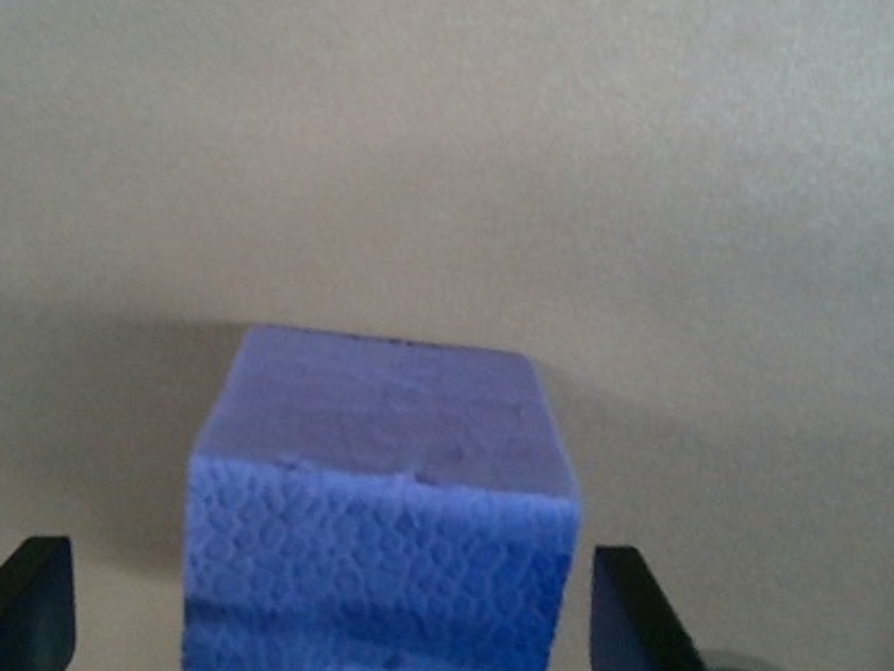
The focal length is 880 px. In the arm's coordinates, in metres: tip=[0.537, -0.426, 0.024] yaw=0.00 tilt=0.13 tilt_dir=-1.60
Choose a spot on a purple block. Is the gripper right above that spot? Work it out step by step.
Purple block: at (378, 556)
Going straight down, the gripper lands at: (334, 590)
Gap right in the picture ≈ 0.009 m
Gap up in the picture ≈ 0.025 m
Picture right, in the arm's axes = (cos(yaw), sin(yaw)) = (cos(0.00), sin(0.00)) = (1.000, 0.000)
Picture up, in the arm's axes = (-sin(yaw), cos(yaw)) = (0.000, 1.000)
Move = gap right × picture right + gap up × picture up = 0.009 × (1.000, 0.000) + 0.025 × (0.000, 1.000) = (0.009, 0.025) m
Target = tip + move = (0.537, -0.426) + (0.009, 0.025) = (0.546, -0.401) m
Length of the move = √(0.009² + 0.025²) = 0.027 m
Lined up (within 0.02 m)? 0.027 ≥ 0.02, so no
